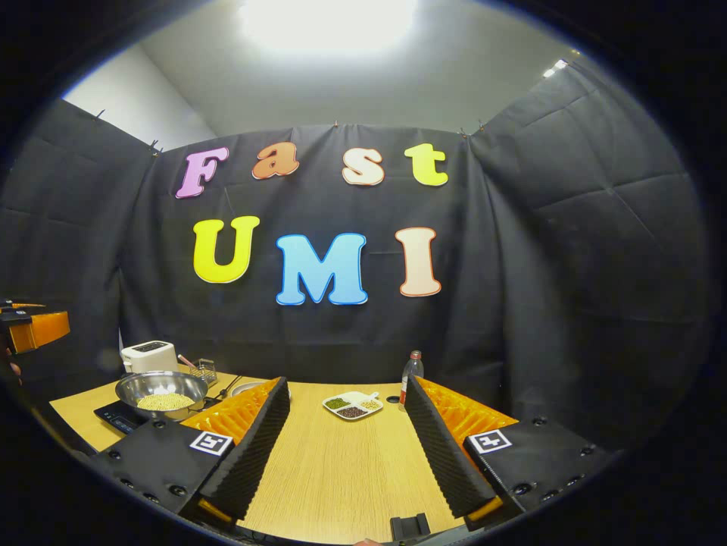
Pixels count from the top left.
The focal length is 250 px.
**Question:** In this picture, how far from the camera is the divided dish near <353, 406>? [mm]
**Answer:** 644 millimetres

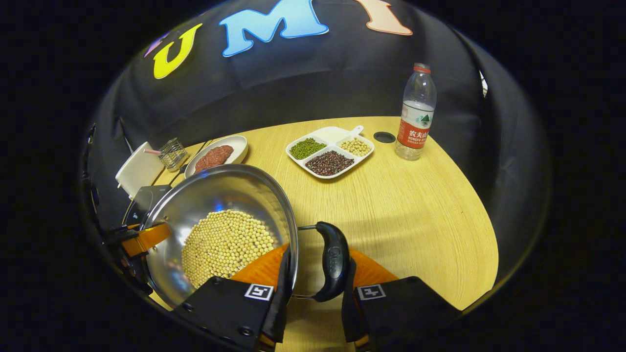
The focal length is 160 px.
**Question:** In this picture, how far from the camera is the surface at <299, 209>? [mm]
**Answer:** 241 millimetres

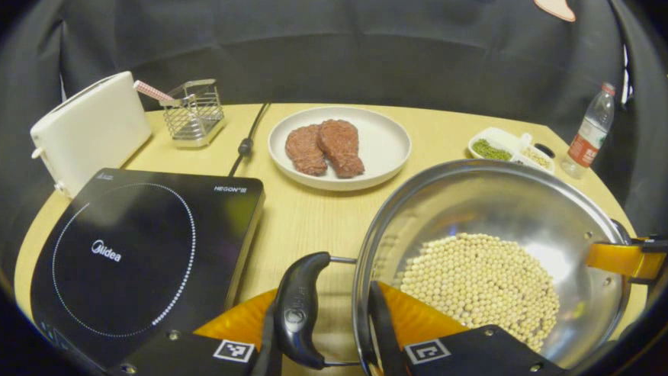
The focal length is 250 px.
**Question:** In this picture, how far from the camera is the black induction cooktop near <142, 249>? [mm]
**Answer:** 162 millimetres

